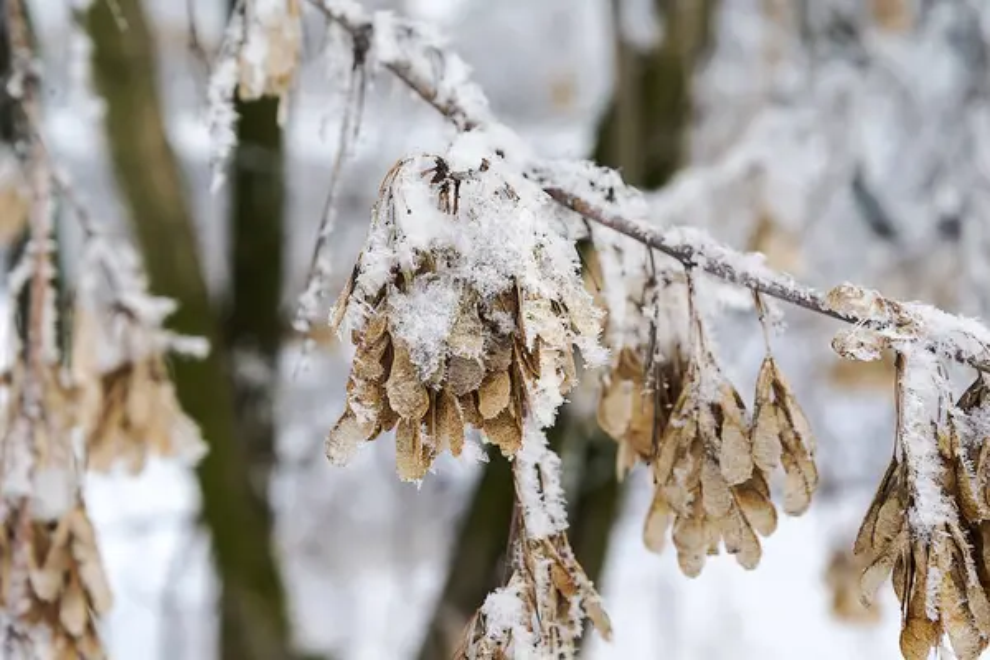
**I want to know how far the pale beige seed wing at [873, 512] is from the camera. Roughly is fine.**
The distance from the camera to the pale beige seed wing at [873, 512] is 16 inches.

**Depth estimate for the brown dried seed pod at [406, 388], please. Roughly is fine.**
In camera coordinates, the brown dried seed pod at [406, 388] has a depth of 15 inches.

